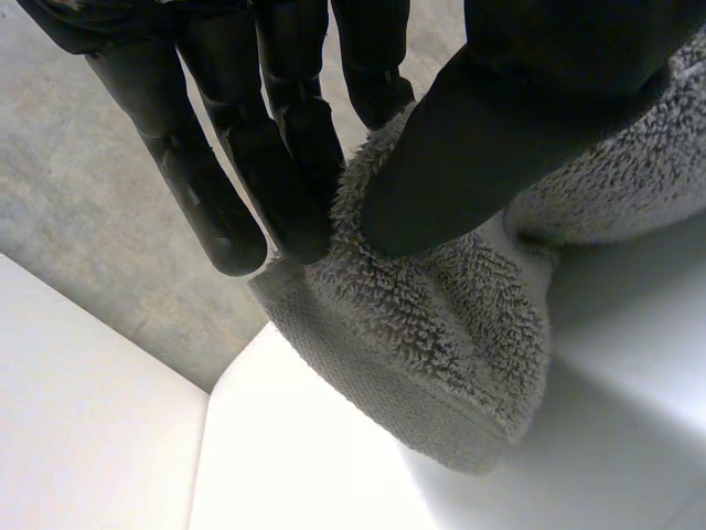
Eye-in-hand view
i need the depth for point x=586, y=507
~15.6 cm
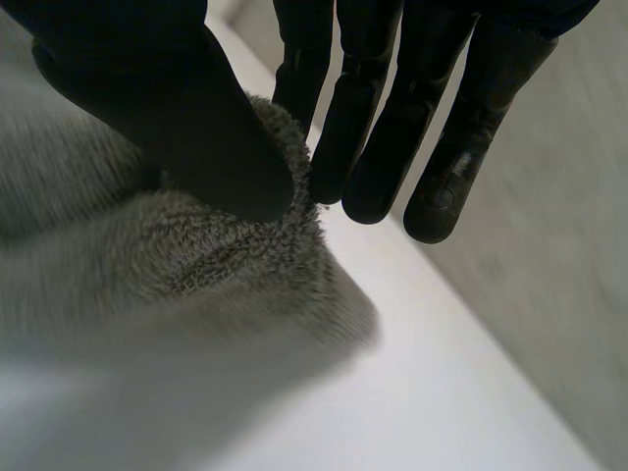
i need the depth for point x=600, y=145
~51.8 cm
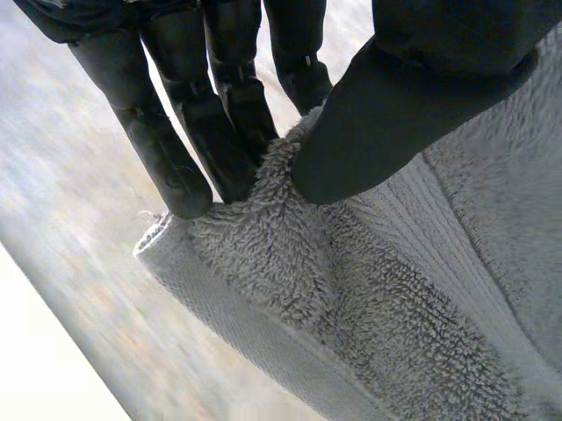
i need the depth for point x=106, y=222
~61.2 cm
